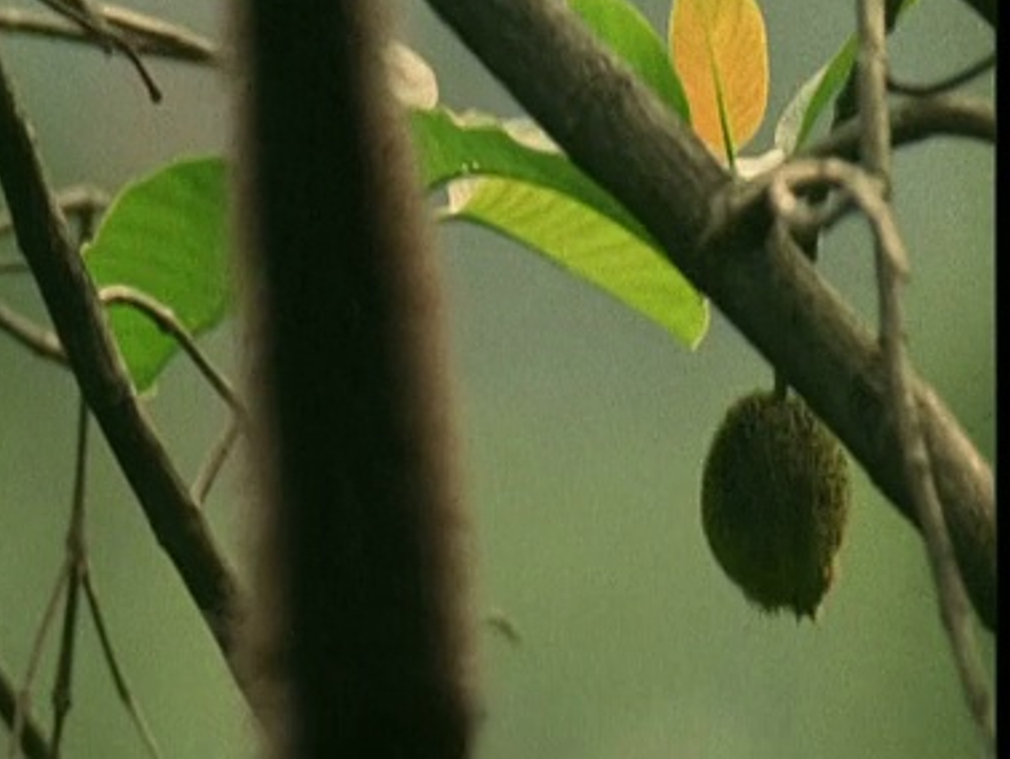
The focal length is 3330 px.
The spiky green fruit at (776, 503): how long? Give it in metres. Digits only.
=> 0.07
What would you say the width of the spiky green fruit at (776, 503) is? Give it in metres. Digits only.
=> 0.05
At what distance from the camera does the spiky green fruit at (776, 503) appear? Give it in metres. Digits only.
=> 1.13
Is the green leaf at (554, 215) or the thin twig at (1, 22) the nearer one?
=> green leaf
